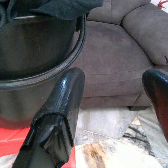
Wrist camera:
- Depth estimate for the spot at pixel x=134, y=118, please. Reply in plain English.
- Roughly 96 cm from the viewpoint.
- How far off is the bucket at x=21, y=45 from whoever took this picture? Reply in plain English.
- Roughly 17 cm.
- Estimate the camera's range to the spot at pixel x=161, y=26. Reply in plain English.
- That's 72 cm.
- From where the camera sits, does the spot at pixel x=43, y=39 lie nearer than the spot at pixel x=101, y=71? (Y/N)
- Y
